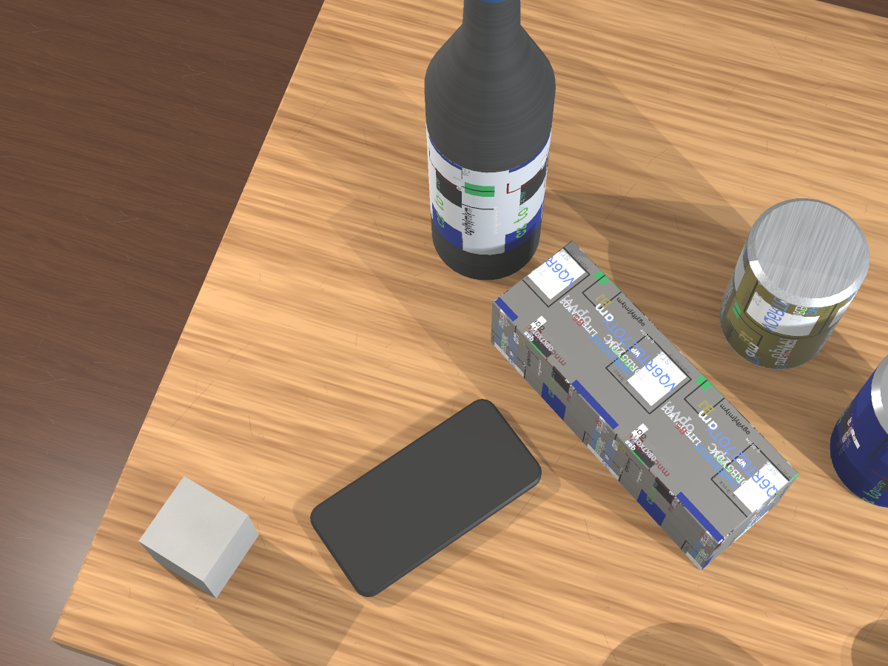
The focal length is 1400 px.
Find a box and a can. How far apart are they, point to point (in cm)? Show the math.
Box: at (638, 404), depth ≈ 85.5 cm
Can: at (792, 283), depth ≈ 83.9 cm
Gap across the image ≈ 11.6 cm
Depth gap = 85.5 − 83.9 = 1.6 cm
Distance = √(gap across the image² + depth gap²) = √(11.6² + 1.6²) = 11.7 cm
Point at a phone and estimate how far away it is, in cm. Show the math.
Position in the image: (425, 497)
Opposite edges: (334, 558), (516, 433)
Size in pixels = √((516 − 334)² + (558 − 433)²) = 221 px
True size ≈ 14.2 cm
Distance = focal length × true size ÷ size in pixels = 1400 × 14.2 ÷ 221 = 90.0 cm
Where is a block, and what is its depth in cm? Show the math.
Position in the image: (200, 536)
Opposite edges: (160, 510), (239, 562)
Size in pixels = √((239 − 160)² + (562 − 510)²) = 95 px
True size ≈ 6.2 cm
Distance = focal length × true size ÷ size in pixels = 1400 × 6.2 ÷ 95 = 91.4 cm
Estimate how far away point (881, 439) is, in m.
0.816
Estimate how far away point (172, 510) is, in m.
0.854
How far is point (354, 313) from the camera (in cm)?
95.6
